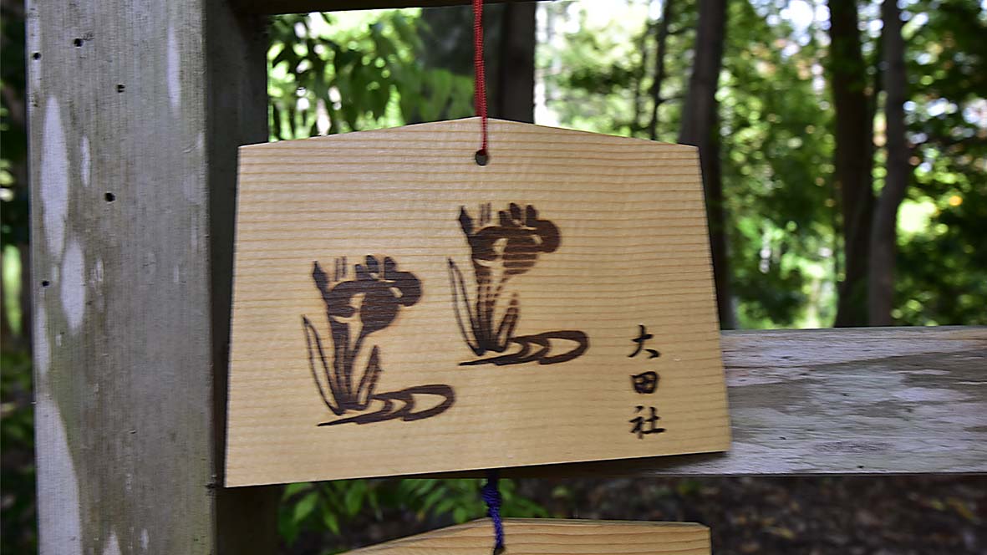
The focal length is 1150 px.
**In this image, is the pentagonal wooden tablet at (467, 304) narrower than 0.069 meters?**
no

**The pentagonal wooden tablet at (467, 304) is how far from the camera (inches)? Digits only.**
13.1

